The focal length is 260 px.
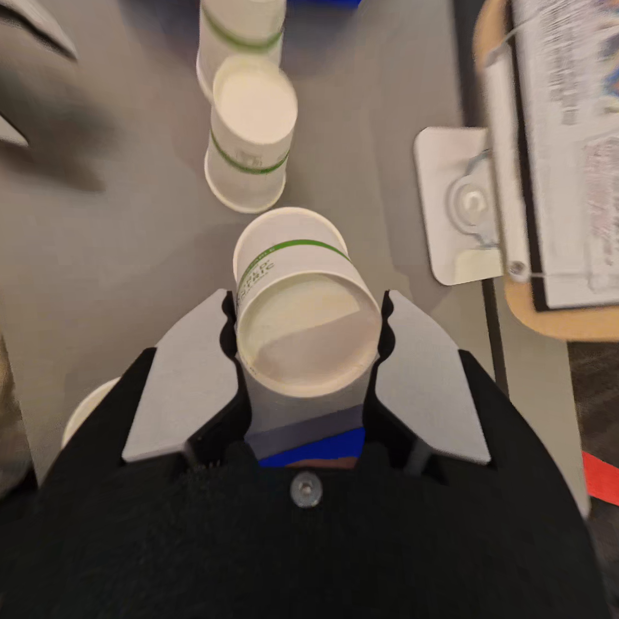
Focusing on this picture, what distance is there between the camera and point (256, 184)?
0.250 metres

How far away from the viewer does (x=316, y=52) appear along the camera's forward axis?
32.1 centimetres

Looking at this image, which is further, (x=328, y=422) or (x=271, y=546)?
(x=328, y=422)

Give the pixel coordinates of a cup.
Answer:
(301,318)

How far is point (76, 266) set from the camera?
0.251m

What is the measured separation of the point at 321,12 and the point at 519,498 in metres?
0.488

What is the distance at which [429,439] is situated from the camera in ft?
0.202

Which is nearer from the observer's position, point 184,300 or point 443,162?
point 184,300

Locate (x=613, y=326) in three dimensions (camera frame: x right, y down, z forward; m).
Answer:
(0.265, 0.015, 0.227)

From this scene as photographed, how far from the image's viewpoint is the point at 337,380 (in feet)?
0.402

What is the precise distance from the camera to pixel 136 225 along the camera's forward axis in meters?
0.266

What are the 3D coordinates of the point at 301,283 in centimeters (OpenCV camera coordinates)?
(-0.3, -1.0, 10.0)

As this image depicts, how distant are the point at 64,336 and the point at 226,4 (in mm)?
314

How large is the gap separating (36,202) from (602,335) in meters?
0.530

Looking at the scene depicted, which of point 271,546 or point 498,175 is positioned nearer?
point 271,546

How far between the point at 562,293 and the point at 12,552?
0.596 m

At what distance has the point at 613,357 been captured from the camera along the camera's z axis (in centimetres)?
170.2

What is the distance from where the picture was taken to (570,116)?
0.705 ft
